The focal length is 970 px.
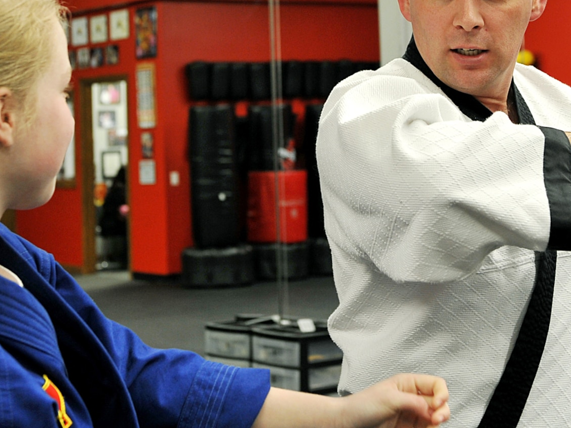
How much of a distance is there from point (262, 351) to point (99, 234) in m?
4.00

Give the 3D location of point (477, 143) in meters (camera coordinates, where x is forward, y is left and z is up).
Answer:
(1.02, -0.20, 0.07)

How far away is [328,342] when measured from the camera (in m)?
3.88

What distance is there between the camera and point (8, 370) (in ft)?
2.74

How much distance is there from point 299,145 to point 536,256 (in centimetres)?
694

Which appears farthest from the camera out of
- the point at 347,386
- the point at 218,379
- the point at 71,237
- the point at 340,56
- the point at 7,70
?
the point at 340,56

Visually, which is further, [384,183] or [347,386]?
[347,386]

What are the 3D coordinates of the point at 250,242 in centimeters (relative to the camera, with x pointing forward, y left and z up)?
(780, 28, -23)

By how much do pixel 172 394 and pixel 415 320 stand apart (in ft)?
1.06

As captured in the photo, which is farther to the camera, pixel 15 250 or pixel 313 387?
pixel 313 387

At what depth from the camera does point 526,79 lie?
4.96 ft

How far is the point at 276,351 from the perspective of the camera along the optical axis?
3.86 meters

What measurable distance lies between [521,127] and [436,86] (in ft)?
0.92

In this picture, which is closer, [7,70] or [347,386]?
[7,70]

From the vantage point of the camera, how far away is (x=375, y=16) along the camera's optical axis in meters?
5.59

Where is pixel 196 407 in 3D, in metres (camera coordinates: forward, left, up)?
(1.10, 0.10, -0.22)

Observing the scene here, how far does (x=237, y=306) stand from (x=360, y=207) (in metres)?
4.87

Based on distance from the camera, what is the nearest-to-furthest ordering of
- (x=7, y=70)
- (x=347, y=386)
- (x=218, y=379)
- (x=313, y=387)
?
1. (x=7, y=70)
2. (x=218, y=379)
3. (x=347, y=386)
4. (x=313, y=387)

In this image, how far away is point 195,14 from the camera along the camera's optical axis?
7734mm

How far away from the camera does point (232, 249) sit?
25.3 feet

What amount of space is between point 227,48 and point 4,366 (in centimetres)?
700

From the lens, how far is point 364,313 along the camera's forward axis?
1286 millimetres

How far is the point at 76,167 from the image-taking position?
344 inches
